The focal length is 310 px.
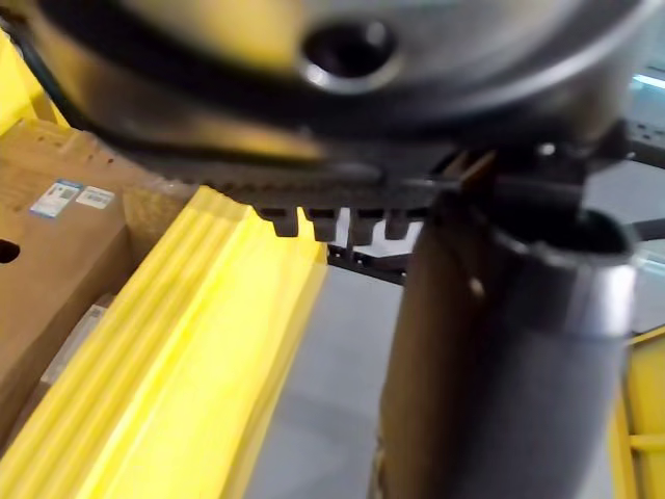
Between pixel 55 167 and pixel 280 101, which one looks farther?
pixel 55 167

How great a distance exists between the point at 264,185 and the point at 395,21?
0.035 meters

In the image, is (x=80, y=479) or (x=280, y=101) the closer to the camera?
(x=280, y=101)

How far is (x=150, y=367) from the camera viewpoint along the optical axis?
0.176 metres

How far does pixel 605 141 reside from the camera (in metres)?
0.054

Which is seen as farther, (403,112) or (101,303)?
(101,303)

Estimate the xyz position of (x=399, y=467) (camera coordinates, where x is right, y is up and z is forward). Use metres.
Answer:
(0.012, -0.045, 0.071)

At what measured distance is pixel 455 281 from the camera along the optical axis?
55mm

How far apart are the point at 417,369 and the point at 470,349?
0.57 inches

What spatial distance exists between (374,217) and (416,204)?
0.084 feet

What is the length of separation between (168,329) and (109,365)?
36 mm

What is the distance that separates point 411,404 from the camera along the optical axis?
0.066 meters

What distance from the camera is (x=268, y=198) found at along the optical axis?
0.229 ft

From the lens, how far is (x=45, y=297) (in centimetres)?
37.5

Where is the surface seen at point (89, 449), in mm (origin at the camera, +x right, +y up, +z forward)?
(-133, -94, 158)

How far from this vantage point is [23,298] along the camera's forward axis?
37.3 cm

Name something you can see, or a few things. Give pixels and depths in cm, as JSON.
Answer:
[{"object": "box", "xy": [53, 270], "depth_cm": 39.1}]

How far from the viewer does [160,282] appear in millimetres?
201
